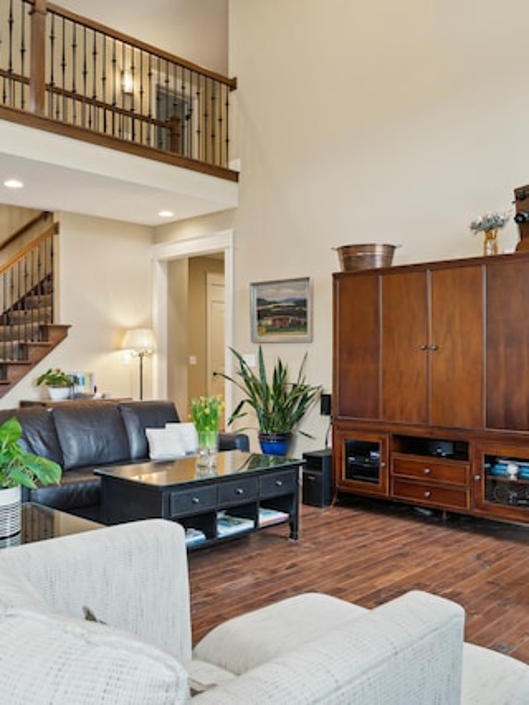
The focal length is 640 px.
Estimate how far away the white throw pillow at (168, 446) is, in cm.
475.8
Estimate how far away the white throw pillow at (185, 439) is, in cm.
481.6
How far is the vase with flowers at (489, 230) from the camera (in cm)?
455.5
